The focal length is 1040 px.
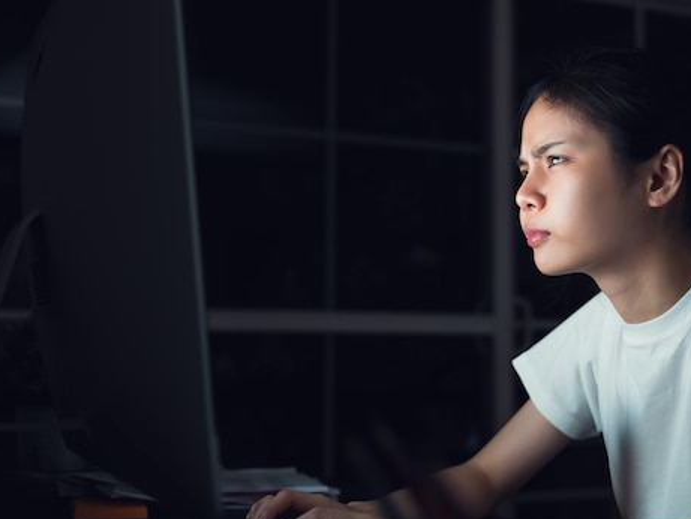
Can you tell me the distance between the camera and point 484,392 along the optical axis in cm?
308

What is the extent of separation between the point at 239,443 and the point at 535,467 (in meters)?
2.33

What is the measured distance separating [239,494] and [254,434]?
274cm

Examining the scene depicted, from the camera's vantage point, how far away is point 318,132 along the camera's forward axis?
2933 millimetres

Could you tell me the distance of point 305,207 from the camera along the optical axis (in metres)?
4.40

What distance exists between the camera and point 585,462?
3.45 metres

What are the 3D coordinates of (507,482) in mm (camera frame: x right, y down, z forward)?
(223, 307, 1433)

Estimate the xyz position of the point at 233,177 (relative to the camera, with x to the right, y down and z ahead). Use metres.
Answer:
(-0.80, -0.58, 7.39)

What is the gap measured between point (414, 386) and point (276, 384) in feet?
2.07

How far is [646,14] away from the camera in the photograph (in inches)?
132

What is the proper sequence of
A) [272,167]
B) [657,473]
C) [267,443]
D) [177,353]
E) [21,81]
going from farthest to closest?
[272,167] → [267,443] → [21,81] → [657,473] → [177,353]

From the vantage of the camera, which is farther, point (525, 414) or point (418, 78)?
point (418, 78)

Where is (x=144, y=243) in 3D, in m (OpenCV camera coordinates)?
(-0.12, -0.01, 0.62)

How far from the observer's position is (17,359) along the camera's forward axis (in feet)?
5.34

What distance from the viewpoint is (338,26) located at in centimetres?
299

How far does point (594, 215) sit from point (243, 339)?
3148 mm

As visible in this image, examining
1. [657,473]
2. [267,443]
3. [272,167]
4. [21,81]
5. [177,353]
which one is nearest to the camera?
[177,353]

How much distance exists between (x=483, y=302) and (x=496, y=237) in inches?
7.7

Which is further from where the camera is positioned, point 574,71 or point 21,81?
point 21,81

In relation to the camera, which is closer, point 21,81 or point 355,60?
point 21,81

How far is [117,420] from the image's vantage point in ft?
2.45

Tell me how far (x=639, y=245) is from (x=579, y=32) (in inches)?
102

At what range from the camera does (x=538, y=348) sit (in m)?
1.55
